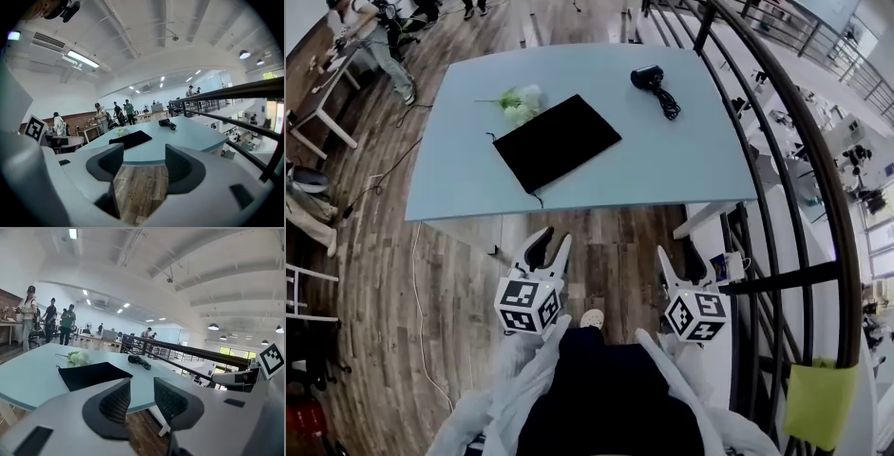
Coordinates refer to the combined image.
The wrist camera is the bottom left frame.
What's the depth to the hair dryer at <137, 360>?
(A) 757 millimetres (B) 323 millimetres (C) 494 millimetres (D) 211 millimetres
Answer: (A)
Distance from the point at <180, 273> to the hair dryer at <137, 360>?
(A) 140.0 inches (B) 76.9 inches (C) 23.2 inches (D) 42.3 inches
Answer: (A)
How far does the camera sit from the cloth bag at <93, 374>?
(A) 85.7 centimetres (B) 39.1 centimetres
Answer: (B)
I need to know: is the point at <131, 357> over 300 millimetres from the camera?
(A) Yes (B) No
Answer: (A)
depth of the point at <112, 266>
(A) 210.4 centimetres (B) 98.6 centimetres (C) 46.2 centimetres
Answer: (A)
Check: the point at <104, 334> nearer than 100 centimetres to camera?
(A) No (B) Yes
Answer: (A)
